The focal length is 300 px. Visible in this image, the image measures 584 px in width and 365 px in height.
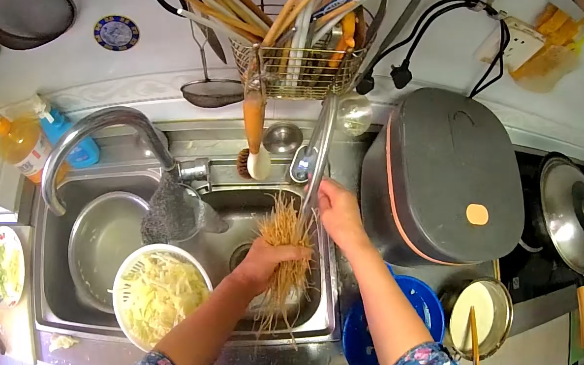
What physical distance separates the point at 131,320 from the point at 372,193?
0.541 metres

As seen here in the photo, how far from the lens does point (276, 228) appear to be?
0.464 metres

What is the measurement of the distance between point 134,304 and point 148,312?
0.035m

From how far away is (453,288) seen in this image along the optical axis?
1.918 feet

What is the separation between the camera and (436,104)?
1.517 ft

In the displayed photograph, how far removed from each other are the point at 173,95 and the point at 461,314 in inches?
30.02

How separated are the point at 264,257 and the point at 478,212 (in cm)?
33.6

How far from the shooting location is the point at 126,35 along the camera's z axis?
1.189 feet

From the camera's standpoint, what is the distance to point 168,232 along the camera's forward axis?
52.8 centimetres

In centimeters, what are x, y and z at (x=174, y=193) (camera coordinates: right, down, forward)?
(-21.9, 1.6, 53.2)

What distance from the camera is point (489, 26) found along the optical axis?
33.0 centimetres

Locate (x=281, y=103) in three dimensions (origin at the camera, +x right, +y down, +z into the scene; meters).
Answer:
(-0.024, -0.163, 0.607)

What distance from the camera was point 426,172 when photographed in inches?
16.41

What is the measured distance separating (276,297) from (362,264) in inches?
5.70

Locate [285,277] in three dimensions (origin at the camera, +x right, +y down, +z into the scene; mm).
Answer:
(-12, 145, 450)

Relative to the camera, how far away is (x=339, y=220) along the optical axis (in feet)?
1.439

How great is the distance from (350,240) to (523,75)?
1.490 ft

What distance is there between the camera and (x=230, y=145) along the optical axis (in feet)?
2.331
